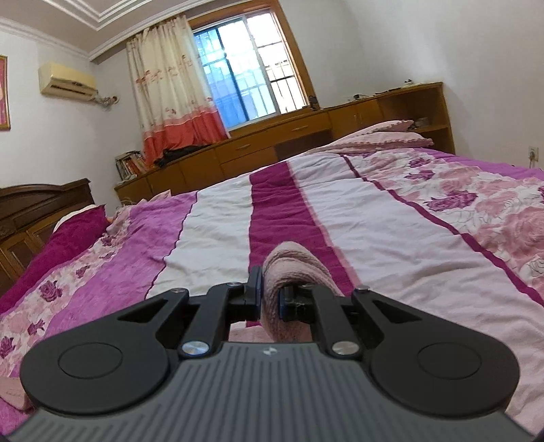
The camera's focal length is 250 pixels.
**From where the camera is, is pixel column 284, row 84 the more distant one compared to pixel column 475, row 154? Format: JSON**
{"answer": true}

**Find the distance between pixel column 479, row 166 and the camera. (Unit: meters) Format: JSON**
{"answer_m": 0.56}

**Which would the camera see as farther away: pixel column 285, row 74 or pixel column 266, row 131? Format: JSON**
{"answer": "pixel column 285, row 74"}

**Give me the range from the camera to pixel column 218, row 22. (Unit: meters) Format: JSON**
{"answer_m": 2.49}

